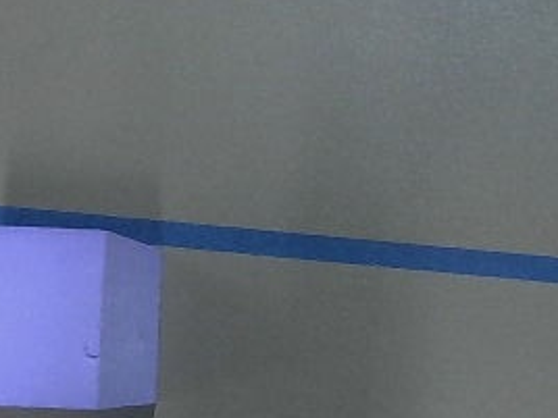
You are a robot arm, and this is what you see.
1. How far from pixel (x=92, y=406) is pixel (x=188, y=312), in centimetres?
The distance is about 7.1 centimetres.
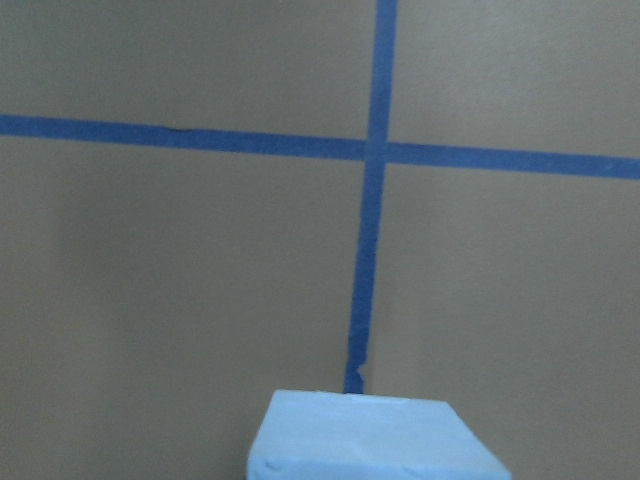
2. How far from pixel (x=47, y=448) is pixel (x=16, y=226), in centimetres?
The distance is about 12.0 centimetres.
